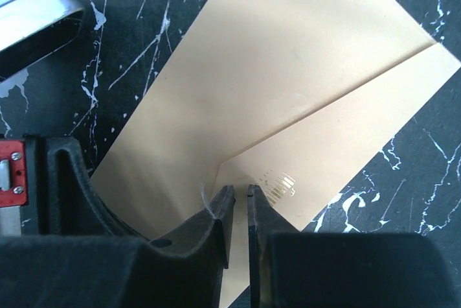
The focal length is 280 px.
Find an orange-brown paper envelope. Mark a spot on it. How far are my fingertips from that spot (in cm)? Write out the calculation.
Where the fingertips would meet: pixel (238, 191), depth ≈ 14.9 cm
Orange-brown paper envelope: pixel (296, 79), depth ≈ 13.4 cm
Forward = object depth - fingertip depth = 13.4 - 14.9 = -1.5 cm
Right of the fingertips ≈ 2.8 cm
Down from the fingertips ≈ -5.5 cm
Straight-line distance = sqrt(forward^2 + right^2 + down^2) = sqrt((-1.5)^2 + 2.8^2 + (-5.5)^2) = 6.4 cm
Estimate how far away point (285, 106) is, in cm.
13.8
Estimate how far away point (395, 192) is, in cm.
15.3
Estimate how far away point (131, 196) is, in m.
0.153
